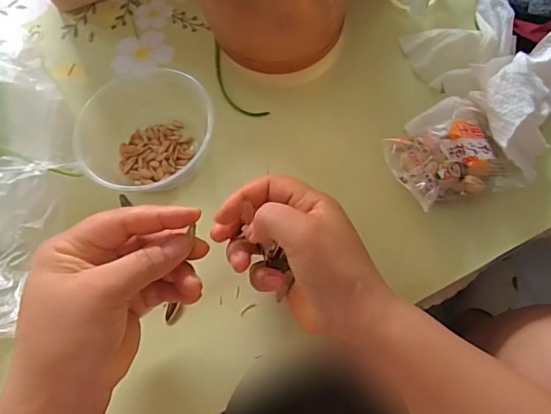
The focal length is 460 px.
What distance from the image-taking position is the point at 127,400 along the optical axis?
1.128 feet

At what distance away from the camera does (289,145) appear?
0.399 metres

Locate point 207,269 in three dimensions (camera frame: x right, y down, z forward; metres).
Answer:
(-0.051, 0.048, 0.373)

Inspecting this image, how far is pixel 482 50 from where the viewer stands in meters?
0.363

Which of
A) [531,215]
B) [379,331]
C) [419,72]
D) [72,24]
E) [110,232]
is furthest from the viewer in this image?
[72,24]

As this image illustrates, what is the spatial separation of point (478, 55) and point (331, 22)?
139mm

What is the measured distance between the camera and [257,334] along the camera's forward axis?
1.144ft

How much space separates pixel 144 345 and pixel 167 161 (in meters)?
0.146

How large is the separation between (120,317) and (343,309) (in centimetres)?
12.6

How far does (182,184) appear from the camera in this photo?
40.1 cm

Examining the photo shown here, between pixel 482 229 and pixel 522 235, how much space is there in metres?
0.030

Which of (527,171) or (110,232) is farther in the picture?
(527,171)

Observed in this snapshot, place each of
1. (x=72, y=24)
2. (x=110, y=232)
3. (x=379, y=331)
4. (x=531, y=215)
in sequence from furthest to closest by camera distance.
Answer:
(x=72, y=24), (x=531, y=215), (x=110, y=232), (x=379, y=331)

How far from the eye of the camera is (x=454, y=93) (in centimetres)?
37.6

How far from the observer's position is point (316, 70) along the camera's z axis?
420 mm

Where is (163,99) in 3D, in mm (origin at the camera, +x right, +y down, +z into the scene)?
(-98, -97, 423)

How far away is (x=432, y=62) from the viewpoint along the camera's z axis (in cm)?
39.1

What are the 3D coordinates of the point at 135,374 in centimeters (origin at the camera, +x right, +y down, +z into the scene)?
(-9.7, 11.8, 34.9)

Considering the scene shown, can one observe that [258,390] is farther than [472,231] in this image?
Yes

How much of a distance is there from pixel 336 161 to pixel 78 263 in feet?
0.679

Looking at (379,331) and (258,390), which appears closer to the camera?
(379,331)

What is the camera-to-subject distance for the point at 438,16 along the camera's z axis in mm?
421

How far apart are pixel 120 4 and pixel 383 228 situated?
1.156 ft
